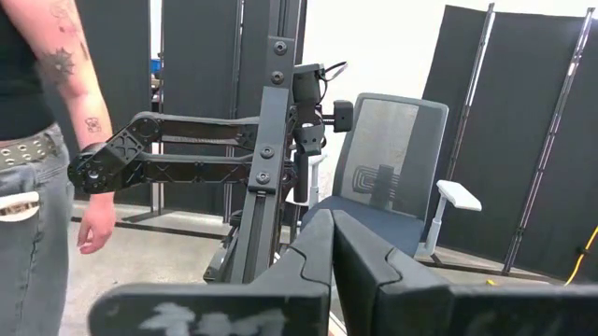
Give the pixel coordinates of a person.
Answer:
[79,103]

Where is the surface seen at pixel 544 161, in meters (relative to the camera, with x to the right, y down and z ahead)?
(1.632, -0.048, 1.988)

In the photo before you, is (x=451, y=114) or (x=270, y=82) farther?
(x=451, y=114)

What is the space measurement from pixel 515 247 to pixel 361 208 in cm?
144.5

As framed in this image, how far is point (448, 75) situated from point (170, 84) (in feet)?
6.456

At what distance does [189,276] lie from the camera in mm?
1811

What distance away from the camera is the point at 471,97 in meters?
1.992

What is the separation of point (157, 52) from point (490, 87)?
2328mm

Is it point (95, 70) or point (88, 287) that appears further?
point (95, 70)

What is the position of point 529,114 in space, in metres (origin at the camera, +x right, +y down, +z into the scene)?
(1.490, -0.356, 1.933)

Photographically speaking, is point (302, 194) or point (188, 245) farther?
point (188, 245)

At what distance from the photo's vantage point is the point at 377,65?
6.602ft

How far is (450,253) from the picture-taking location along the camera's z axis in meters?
2.348

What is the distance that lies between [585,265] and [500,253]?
0.506 m

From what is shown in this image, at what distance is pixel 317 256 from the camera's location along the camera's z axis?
69mm

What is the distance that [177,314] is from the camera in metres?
0.035

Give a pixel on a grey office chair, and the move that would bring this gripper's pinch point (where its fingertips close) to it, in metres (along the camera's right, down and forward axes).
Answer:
(397,177), offset (0.478, 0.024, 1.394)

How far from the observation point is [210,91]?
220.1 cm

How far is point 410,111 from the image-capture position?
1.500 m
